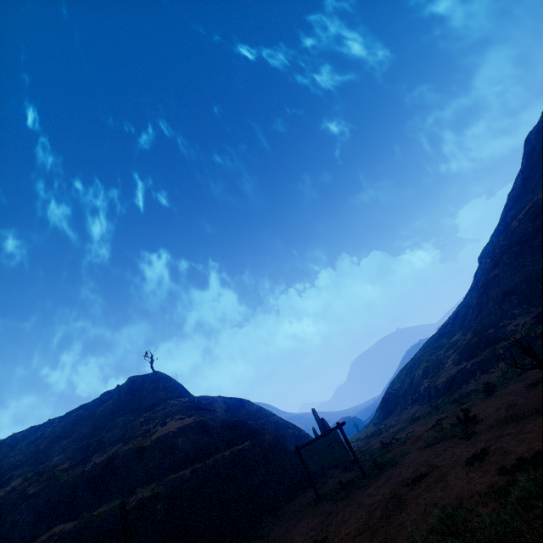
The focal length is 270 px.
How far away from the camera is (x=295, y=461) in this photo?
18078mm

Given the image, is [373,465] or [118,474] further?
[118,474]

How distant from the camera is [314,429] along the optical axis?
67.4ft

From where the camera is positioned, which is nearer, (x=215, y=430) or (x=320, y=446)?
(x=320, y=446)

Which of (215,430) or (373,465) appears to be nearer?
(373,465)

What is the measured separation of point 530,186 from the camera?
33.1 meters

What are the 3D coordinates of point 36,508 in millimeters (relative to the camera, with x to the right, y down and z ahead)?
(-13841, 13941, 15961)

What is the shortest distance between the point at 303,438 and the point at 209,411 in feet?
47.9

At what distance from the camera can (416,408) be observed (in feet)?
99.2

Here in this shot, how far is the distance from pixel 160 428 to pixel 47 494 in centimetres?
774

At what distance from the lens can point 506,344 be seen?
1955 cm

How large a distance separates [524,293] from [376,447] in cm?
1793

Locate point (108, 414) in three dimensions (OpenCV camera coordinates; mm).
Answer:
(-20566, 18002, 34188)

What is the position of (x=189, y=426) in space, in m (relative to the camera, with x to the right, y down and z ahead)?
(-5.99, 11.33, 19.88)

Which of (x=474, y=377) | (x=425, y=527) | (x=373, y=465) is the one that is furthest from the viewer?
(x=474, y=377)

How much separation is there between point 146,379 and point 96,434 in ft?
34.7

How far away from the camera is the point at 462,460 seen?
7.31 metres

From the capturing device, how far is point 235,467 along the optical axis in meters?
15.4

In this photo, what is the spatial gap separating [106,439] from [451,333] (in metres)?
46.5

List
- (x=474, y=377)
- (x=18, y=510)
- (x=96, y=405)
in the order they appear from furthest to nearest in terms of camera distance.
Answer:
(x=96, y=405)
(x=474, y=377)
(x=18, y=510)

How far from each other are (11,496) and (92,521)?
11.6 metres

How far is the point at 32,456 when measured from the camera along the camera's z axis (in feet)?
94.1

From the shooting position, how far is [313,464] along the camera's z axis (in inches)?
509
